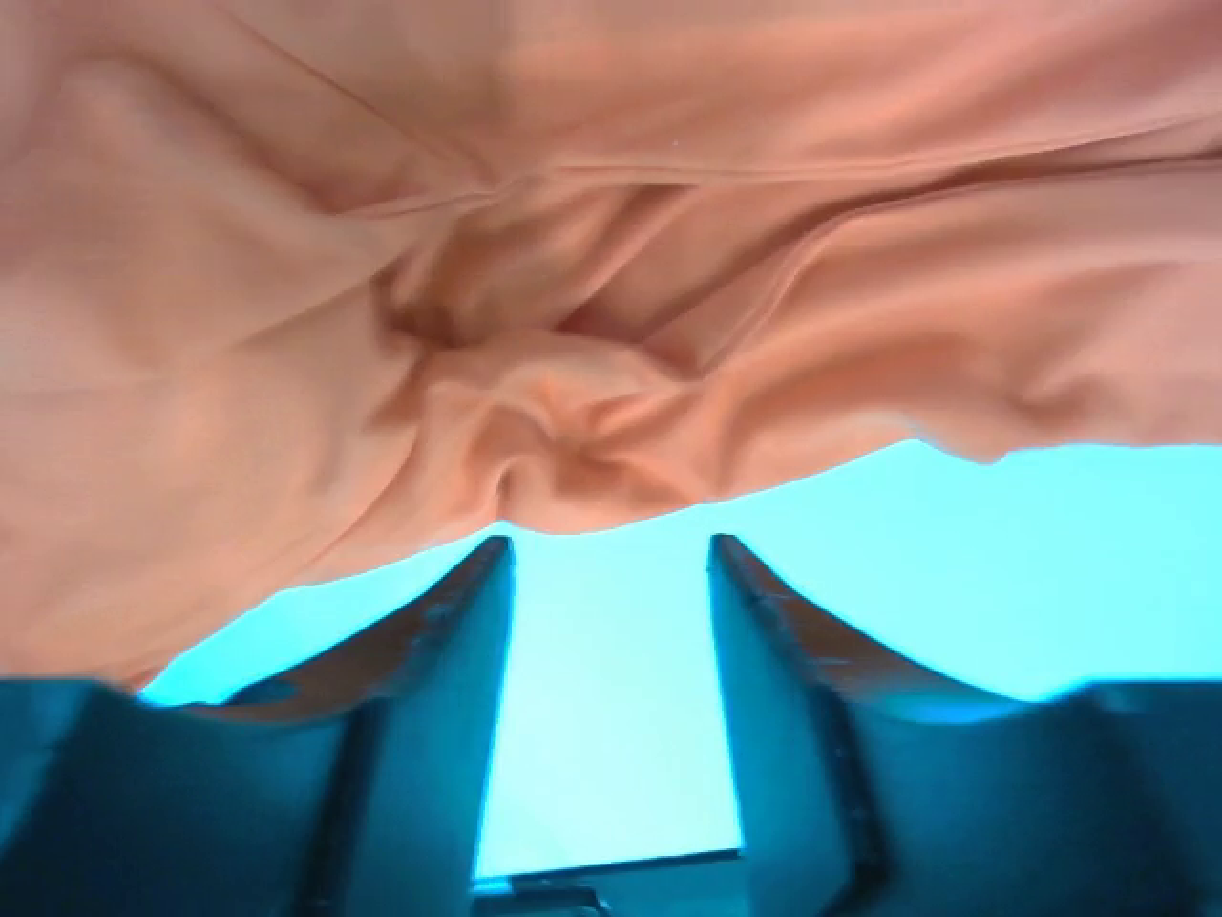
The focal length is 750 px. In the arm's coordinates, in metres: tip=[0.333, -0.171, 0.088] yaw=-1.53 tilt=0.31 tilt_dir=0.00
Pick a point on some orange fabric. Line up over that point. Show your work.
Orange fabric: at (371, 277)
Going straight down, the gripper lands at: (607, 406)
Gap right in the picture ≈ -0.053 m
Gap up in the picture ≈ 0.041 m
Picture right, in the arm's axes = (cos(yaw), sin(yaw)) = (cos(-1.53), sin(-1.53)) = (0.041, -0.999)
Picture up, in the arm's axes = (-sin(yaw), cos(yaw)) = (0.999, 0.041)
Move = gap right × picture right + gap up × picture up = -0.053 × (0.041, -0.999) + 0.041 × (0.999, 0.041) = (0.039, 0.055) m
New position = tip + move = (0.333, -0.171) + (0.039, 0.055) = (0.372, -0.116) m
Distance to move = √(0.039² + 0.055²) = 0.067 m
Lined up already (within 0.02 m)? 0.067 ≥ 0.02, so no
